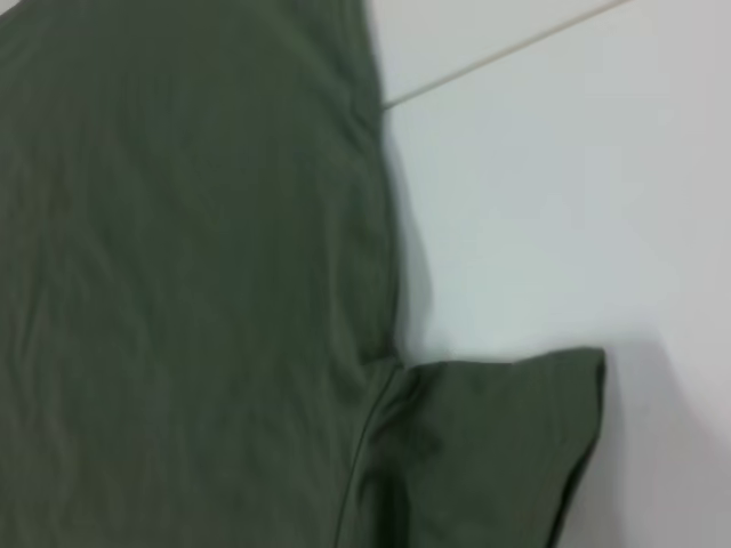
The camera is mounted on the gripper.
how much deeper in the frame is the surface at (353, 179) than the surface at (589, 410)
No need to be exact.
About 95 millimetres.

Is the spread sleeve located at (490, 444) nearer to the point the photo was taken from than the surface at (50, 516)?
Yes.

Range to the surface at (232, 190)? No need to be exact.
About 386 millimetres.

